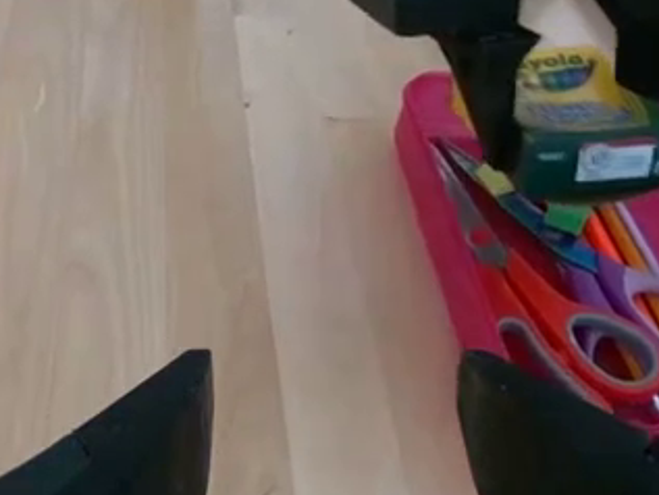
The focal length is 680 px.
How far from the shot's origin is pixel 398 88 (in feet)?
1.43

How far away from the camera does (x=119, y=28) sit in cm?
41.3

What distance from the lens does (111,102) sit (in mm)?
370

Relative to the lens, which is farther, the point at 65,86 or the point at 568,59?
the point at 65,86

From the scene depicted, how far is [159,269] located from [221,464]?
0.318ft

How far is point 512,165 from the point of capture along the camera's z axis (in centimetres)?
28.4

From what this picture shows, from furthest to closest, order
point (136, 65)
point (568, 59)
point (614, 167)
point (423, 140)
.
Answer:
point (136, 65) → point (423, 140) → point (568, 59) → point (614, 167)

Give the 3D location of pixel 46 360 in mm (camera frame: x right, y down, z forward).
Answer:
(-116, 47, 266)

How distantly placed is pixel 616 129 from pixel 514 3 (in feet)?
0.24

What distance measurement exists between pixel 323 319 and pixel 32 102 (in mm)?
200

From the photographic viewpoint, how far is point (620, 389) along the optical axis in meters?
0.30

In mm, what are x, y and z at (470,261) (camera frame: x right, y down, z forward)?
(62, 6, 309)

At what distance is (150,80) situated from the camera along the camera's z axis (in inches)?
15.31

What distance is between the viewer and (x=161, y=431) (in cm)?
7.3

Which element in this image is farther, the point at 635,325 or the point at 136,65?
the point at 136,65

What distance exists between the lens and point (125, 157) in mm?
346

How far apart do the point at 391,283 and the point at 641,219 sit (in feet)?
0.50

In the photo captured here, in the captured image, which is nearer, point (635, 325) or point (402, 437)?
point (402, 437)

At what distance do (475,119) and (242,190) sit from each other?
0.412 feet

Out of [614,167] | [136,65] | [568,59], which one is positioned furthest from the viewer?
[136,65]

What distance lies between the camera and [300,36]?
0.45m

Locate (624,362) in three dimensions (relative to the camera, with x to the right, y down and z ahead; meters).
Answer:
(0.133, 0.053, 0.318)

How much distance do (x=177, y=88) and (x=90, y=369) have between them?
0.19 meters
